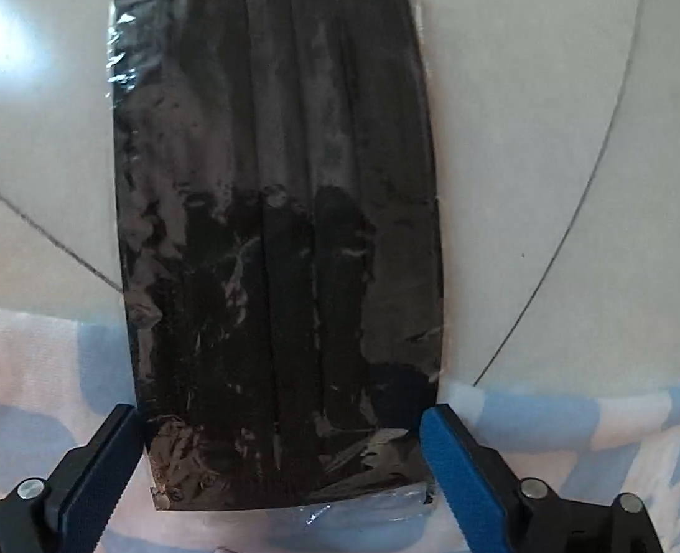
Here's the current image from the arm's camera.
between pixel (502, 501) and pixel (526, 472) which is further from camera Answer: Pixel (526, 472).
Would you say pixel (310, 277) sits under 7cm away from the camera? Answer: No.
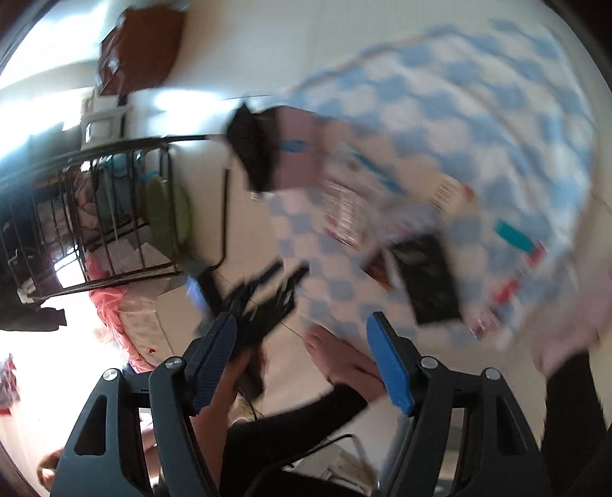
between pixel (366, 380) and pixel (201, 194) which is further from camera Answer: Pixel (201, 194).
Would you say pixel (263, 95) sits under 90cm away from the camera? Answer: Yes.
